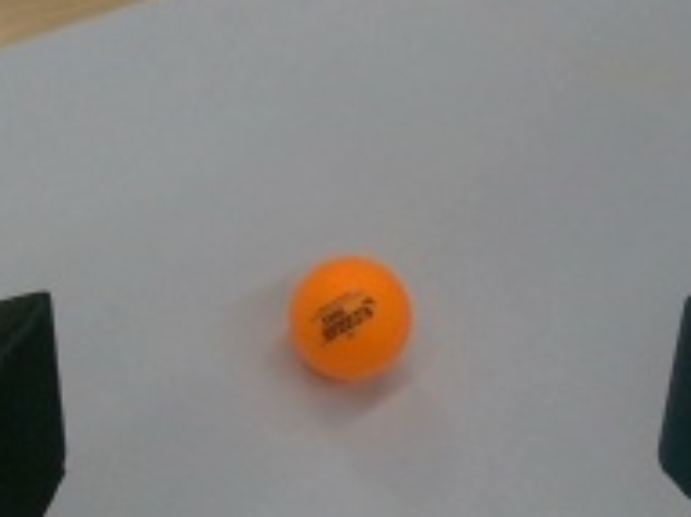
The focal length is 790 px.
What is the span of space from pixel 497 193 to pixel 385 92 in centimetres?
7.4

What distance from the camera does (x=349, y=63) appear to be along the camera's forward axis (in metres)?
0.385

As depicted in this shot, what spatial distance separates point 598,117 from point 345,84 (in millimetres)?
126

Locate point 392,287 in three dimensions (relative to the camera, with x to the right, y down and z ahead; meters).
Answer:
(0.014, 0.010, 0.250)

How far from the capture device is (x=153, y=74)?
35.1 cm

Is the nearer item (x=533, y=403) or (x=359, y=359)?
(x=359, y=359)

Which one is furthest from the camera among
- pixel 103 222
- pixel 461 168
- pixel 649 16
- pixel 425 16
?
pixel 649 16

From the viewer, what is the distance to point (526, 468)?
26.1cm

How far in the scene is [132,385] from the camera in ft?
0.812

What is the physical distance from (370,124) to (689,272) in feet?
0.489

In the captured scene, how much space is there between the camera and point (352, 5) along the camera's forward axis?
0.418 m

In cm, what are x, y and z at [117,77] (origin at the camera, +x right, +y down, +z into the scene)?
(-10.0, -7.8, 34.3)

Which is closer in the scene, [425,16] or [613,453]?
[613,453]

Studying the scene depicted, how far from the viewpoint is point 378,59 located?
0.392m

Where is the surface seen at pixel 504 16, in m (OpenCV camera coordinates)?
(0.084, -0.128, 0.440)

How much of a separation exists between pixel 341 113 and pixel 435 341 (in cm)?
12.4

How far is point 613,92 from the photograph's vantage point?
415 millimetres

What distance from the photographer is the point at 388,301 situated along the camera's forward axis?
0.808ft

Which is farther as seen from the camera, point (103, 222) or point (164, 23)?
point (164, 23)

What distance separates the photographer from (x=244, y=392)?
0.255 metres

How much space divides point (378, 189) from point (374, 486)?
0.133 m

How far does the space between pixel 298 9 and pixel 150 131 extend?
12.2cm

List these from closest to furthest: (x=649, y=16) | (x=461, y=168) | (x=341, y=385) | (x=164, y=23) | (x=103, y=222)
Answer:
(x=341, y=385), (x=103, y=222), (x=461, y=168), (x=164, y=23), (x=649, y=16)
